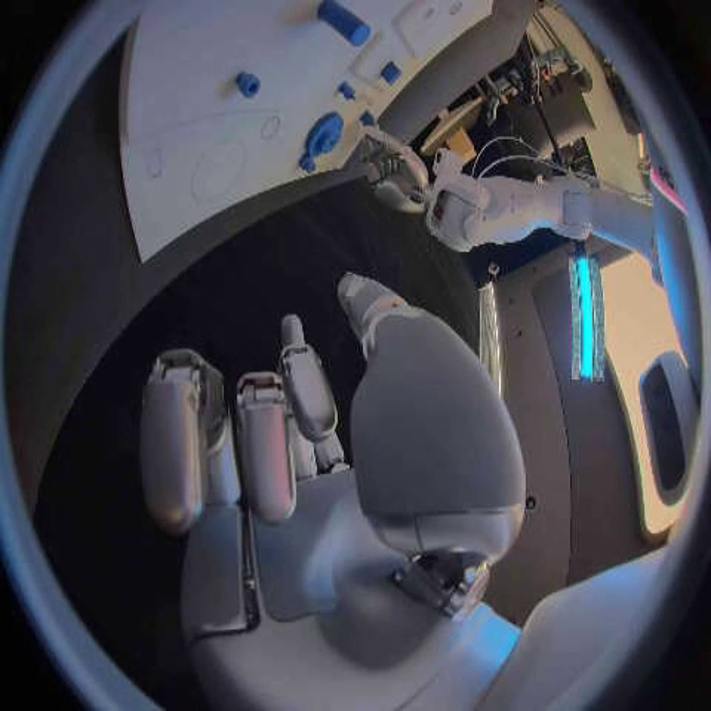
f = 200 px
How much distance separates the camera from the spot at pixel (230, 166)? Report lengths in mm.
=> 148
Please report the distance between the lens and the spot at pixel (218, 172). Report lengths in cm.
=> 14.1
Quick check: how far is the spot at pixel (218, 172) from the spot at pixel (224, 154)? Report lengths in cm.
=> 1.8
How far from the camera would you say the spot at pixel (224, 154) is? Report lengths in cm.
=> 12.9
